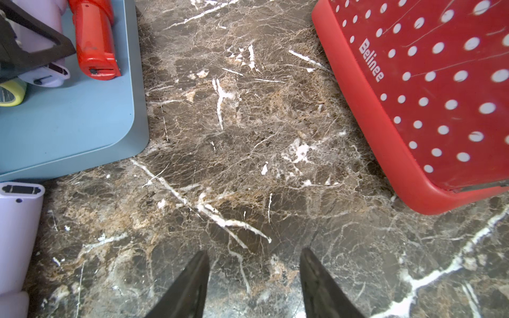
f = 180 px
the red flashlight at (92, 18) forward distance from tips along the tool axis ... 19.9cm
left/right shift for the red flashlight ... Left: 19.8cm
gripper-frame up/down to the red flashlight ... Up: 13.3cm
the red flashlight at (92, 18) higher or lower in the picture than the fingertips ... Higher
